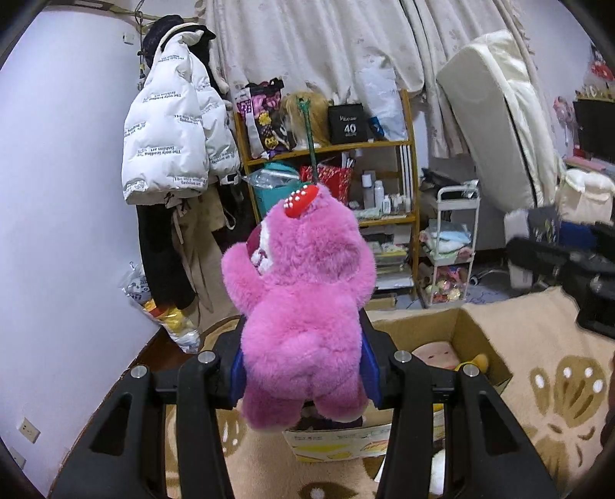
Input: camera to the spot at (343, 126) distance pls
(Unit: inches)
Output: Around 32.4 inches.
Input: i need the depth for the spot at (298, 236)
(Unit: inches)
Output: It's roughly 3.7 inches from the lens.
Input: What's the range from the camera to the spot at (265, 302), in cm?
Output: 9.2 centimeters, roughly.
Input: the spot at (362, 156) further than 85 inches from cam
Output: No.
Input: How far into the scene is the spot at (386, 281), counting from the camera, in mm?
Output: Somewhere near 1063 millimeters.
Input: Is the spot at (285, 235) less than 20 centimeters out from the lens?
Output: Yes.
